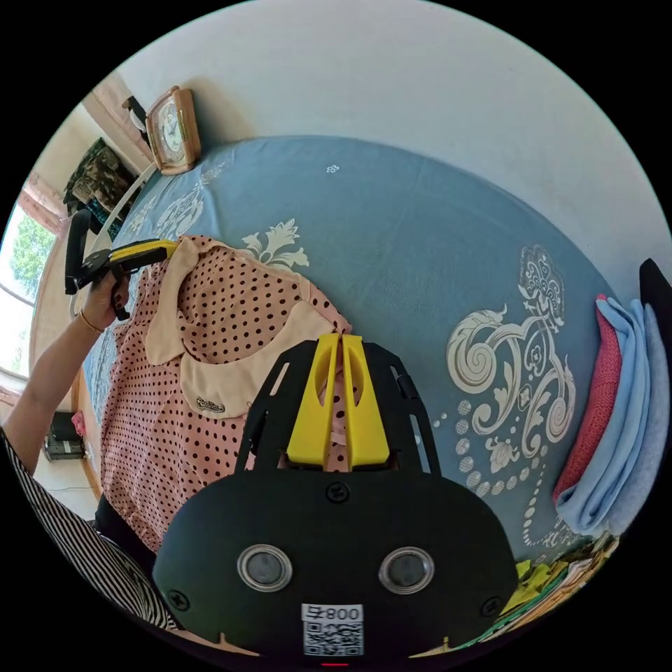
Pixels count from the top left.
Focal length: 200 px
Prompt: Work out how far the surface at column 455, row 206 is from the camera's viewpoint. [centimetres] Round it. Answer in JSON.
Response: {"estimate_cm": 19}

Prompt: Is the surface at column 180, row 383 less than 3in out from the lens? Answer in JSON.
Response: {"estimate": false}

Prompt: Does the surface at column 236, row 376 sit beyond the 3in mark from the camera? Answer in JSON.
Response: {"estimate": true}

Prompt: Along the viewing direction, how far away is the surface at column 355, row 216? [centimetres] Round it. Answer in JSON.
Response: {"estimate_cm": 21}

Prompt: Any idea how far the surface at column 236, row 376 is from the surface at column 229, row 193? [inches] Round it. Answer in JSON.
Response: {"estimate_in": 13}

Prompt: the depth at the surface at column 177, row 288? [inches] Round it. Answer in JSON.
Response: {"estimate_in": 9}

